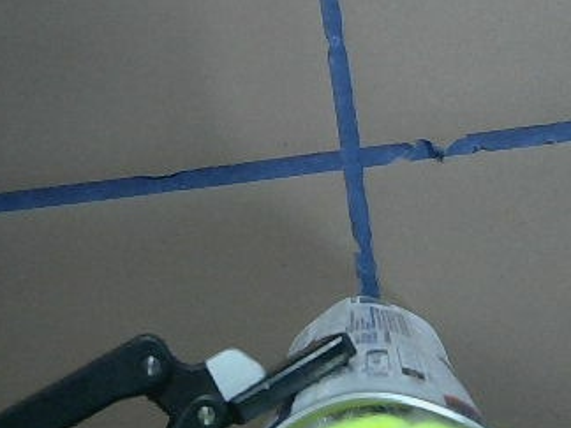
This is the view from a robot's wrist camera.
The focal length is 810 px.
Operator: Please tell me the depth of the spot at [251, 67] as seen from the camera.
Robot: About 16.4 inches.
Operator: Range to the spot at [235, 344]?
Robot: About 16.3 inches.
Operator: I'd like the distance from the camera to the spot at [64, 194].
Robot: About 16.8 inches.
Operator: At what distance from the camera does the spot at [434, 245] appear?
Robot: About 16.0 inches.
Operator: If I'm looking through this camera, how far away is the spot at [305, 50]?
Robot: About 16.4 inches.
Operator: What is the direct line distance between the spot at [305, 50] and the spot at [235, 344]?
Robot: About 6.0 inches.
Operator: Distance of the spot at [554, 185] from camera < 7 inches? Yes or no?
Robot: No.
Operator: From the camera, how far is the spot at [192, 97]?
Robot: About 16.5 inches.
